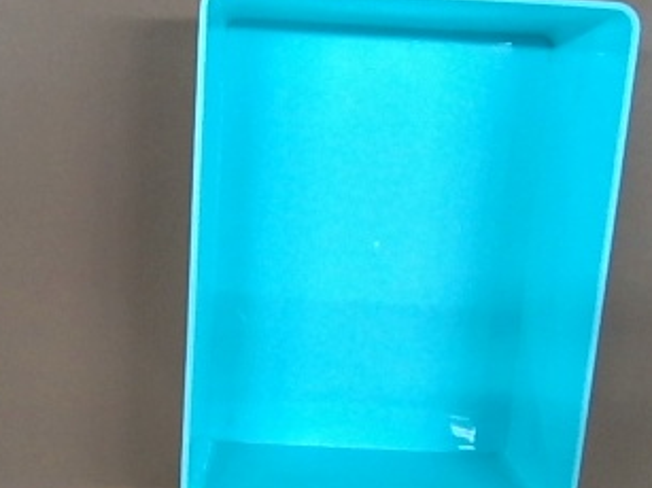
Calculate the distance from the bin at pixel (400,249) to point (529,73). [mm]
Roughly 147 mm.
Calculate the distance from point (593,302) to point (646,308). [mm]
Roughly 142 mm.
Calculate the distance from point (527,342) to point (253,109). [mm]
Roughly 250 mm.
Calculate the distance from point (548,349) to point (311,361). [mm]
Roughly 162 mm.
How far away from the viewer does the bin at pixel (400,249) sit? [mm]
Maybe 584 mm.
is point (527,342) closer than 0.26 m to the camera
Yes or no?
no
